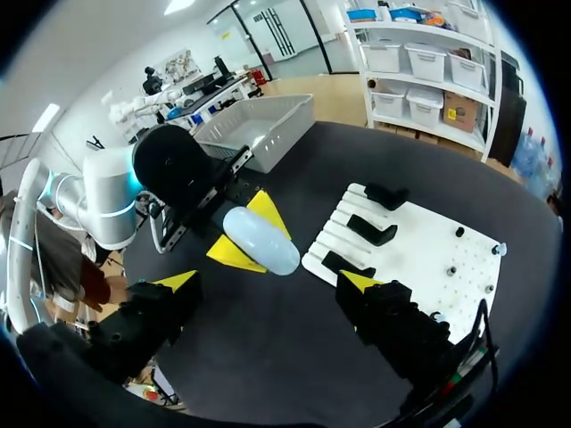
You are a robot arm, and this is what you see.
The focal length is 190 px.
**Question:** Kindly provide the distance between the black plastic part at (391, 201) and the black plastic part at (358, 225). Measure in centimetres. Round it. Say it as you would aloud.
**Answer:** Six centimetres

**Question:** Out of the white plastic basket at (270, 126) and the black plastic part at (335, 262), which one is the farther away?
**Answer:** The white plastic basket

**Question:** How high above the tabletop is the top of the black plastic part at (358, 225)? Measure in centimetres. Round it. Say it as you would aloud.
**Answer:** Five centimetres

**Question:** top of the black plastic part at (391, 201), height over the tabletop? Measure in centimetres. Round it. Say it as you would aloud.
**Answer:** Five centimetres

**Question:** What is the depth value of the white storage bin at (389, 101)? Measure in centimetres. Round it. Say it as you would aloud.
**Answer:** One hundred thirteen centimetres

